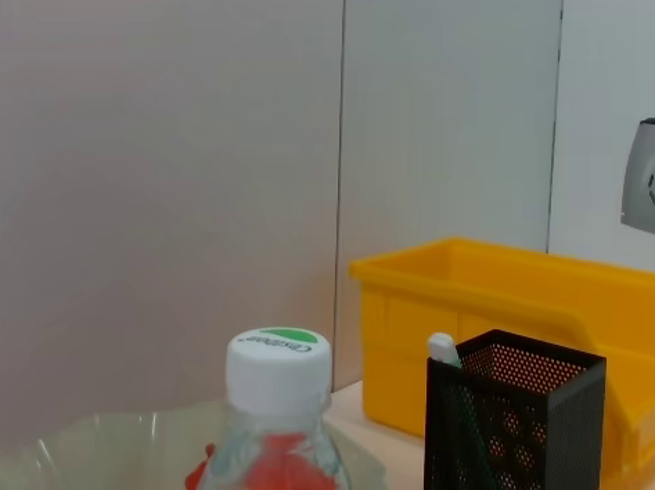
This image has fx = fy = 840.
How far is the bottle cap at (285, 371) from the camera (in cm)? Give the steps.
Physical span ~ 3.0 cm
Edges: (227, 371), (330, 371)
Span in the image = 330 - 227 = 103 px
Depth = focal length * physical span / span in the image = 840 * 3.0 / 103 = 24.5 cm
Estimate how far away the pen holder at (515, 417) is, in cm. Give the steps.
Physical span ~ 9.5 cm
Edges: (427, 409), (603, 413)
Span in the image = sqrt((603 - 427)**2 + (413 - 409)**2) = 176 px
Depth = focal length * physical span / span in the image = 840 * 9.5 / 176 = 45.3 cm
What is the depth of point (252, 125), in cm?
57.2
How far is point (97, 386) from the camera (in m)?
0.494
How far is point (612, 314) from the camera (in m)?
0.628
